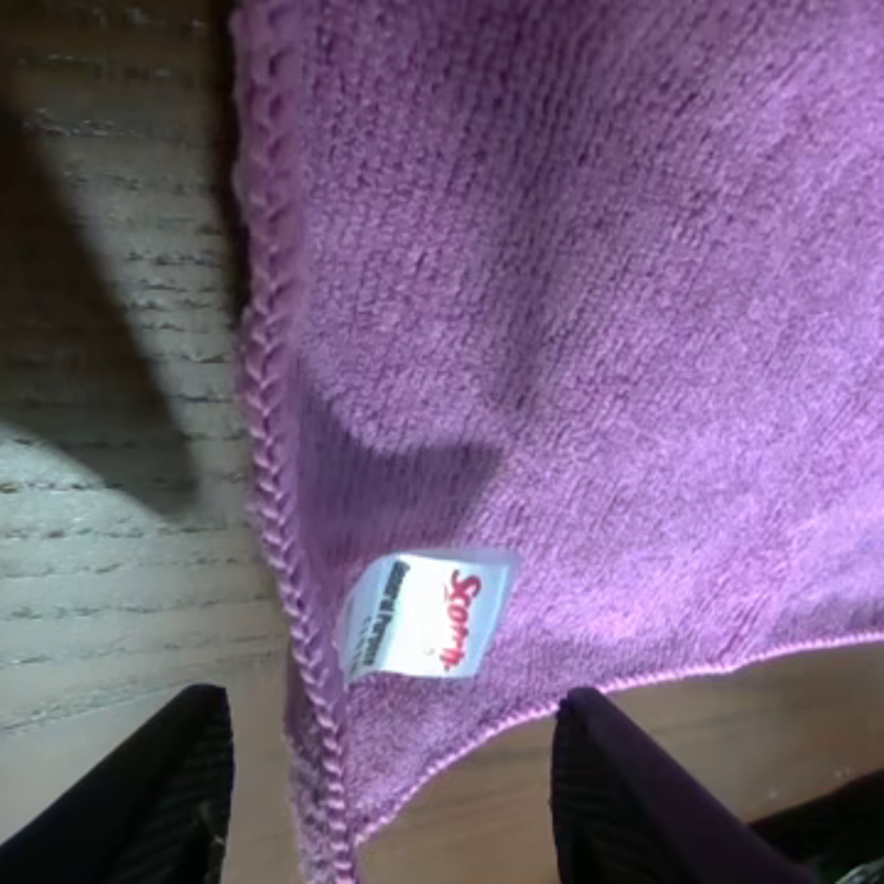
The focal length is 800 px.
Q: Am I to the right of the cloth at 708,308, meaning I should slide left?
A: no
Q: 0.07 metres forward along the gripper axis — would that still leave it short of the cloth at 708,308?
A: no
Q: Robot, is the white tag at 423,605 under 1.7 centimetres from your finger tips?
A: no
